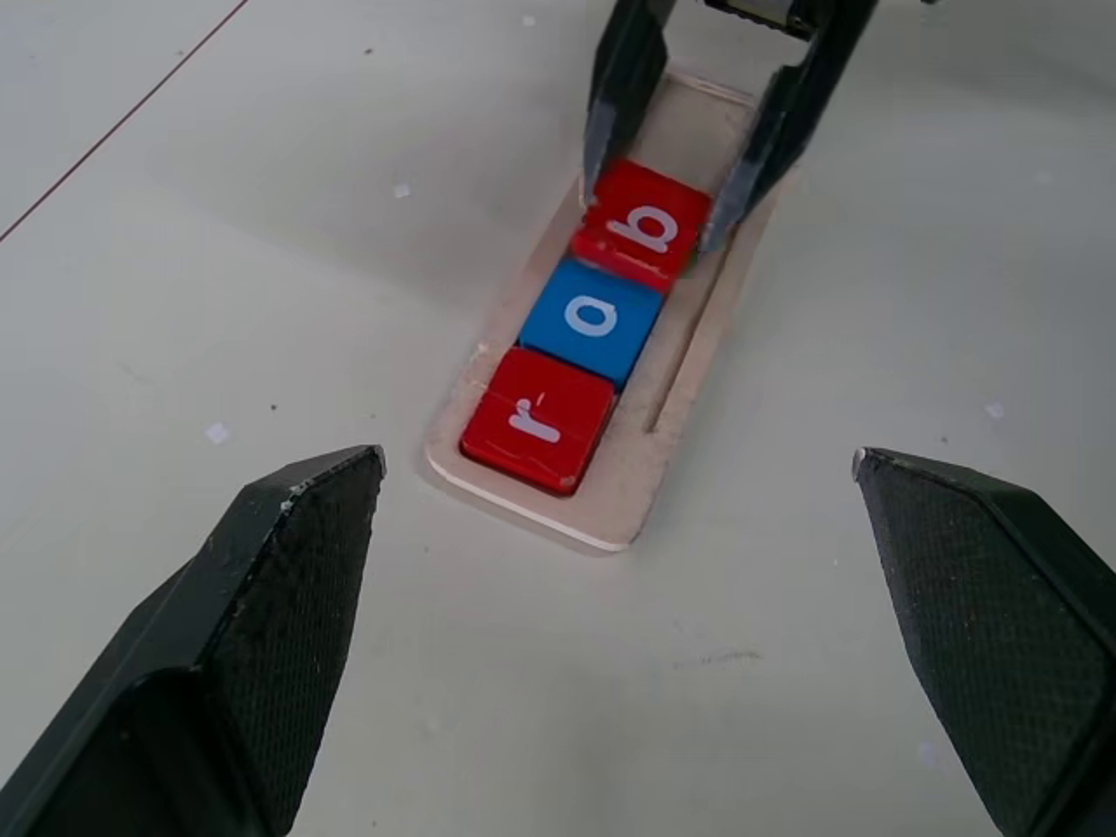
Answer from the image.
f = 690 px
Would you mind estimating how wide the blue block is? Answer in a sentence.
The blue block measures 0.032 m across.
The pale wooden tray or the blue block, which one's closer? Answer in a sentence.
The nearer to the camera, of the blue block and the pale wooden tray, is the blue block.
